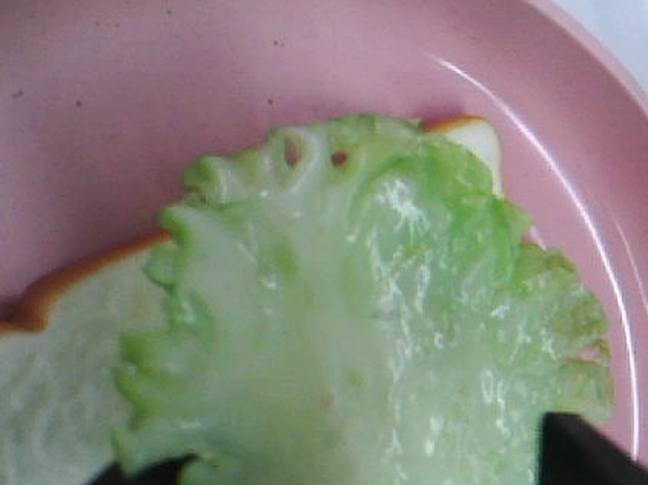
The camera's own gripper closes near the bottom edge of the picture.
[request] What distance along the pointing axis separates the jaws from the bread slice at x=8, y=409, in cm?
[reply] 0.8 centimetres.
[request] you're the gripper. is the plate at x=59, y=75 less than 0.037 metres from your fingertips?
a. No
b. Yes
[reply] a
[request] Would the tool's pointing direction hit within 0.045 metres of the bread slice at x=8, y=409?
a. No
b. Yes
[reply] a
